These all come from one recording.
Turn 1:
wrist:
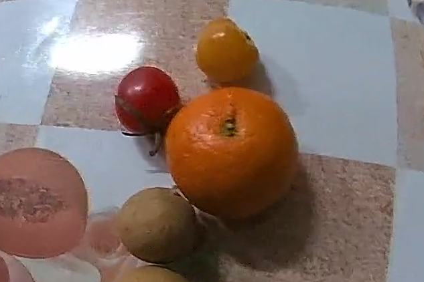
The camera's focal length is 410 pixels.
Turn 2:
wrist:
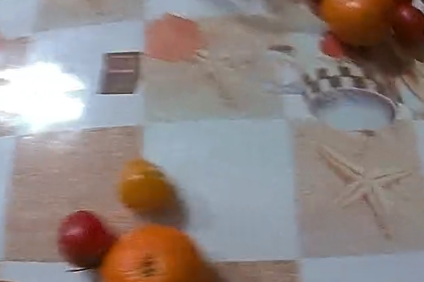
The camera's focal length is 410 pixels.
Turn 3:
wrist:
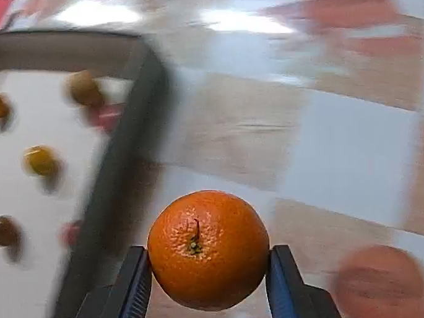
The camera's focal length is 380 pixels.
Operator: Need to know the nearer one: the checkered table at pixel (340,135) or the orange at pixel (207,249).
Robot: orange
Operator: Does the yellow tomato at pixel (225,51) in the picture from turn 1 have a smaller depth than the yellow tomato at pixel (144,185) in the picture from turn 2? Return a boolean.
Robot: True
